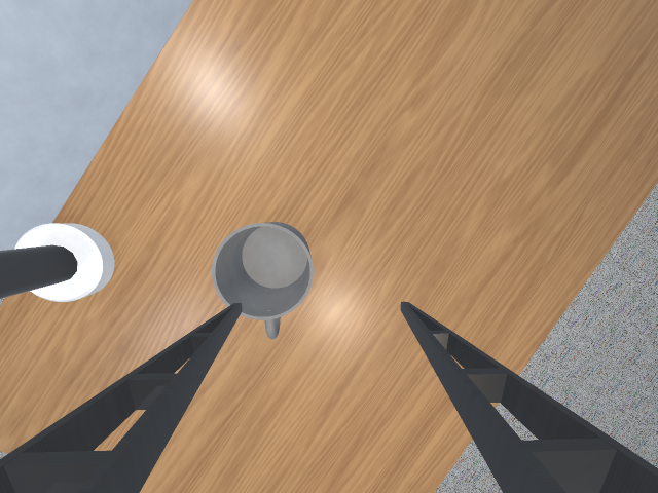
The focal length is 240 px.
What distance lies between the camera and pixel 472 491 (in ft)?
4.857

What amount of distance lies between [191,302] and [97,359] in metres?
0.137

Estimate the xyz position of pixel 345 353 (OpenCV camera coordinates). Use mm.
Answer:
(24, 153, 336)

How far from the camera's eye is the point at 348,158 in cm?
30.6

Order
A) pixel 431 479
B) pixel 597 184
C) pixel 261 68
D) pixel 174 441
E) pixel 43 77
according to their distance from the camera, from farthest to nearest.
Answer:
pixel 43 77 → pixel 431 479 → pixel 597 184 → pixel 174 441 → pixel 261 68

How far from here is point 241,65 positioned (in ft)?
0.916

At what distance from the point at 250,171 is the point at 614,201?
53.4 centimetres

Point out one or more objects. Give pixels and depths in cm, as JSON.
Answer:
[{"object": "mug", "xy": [263, 271], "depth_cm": 30.6}]

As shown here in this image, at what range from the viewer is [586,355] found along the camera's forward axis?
146.2 cm

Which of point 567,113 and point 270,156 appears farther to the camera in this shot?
point 567,113

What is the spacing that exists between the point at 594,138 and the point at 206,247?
564mm

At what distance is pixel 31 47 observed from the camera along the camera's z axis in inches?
14.71

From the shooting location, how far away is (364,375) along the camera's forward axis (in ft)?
1.125

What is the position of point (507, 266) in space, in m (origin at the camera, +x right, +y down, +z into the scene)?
(0.264, 0.030, 0.349)

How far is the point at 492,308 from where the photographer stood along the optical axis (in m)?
0.355

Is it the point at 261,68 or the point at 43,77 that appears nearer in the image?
the point at 261,68

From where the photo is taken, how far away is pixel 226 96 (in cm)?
28.1

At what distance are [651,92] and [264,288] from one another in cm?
61.9
